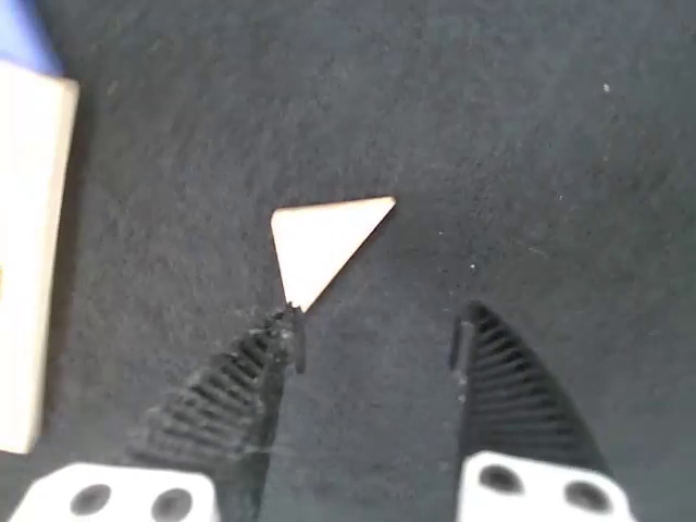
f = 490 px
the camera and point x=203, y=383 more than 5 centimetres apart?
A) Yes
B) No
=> A) Yes
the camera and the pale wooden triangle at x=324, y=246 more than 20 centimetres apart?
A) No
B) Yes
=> A) No
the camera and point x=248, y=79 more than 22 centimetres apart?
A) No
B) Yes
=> A) No
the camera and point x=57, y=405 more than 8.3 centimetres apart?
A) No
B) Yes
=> B) Yes
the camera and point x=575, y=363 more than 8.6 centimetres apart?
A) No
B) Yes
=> B) Yes
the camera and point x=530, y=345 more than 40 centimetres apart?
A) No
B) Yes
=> A) No
